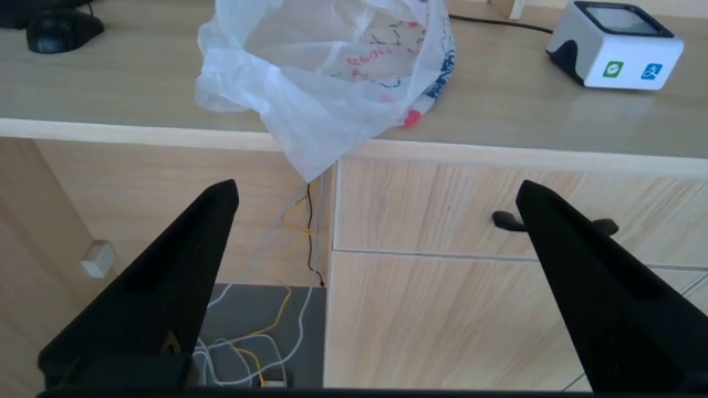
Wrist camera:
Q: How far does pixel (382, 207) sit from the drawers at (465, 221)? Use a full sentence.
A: Going straight from the drawers at (465, 221) to pixel (382, 207) covers 8.7 centimeters.
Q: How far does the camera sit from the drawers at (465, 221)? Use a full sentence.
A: The depth of the drawers at (465, 221) is 36.7 centimeters.
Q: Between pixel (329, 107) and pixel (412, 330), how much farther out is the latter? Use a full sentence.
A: Relative to the camera, pixel (412, 330) is deeper than pixel (329, 107) by 27.0 centimeters.
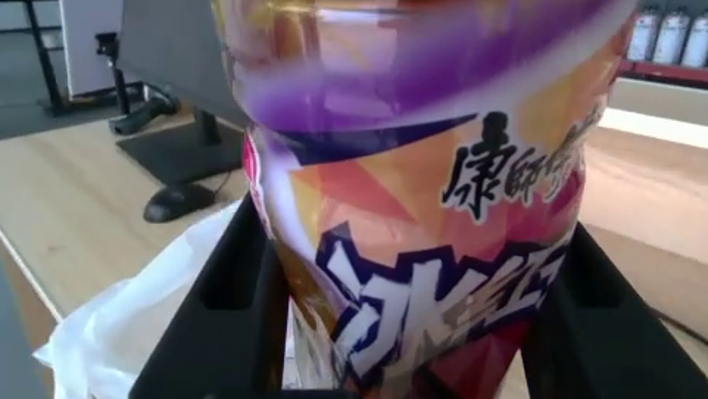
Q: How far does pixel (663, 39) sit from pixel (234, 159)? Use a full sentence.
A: Going straight from pixel (234, 159) to pixel (663, 39) covers 154.1 centimeters.
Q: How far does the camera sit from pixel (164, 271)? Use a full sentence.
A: The depth of pixel (164, 271) is 29.7 centimeters.
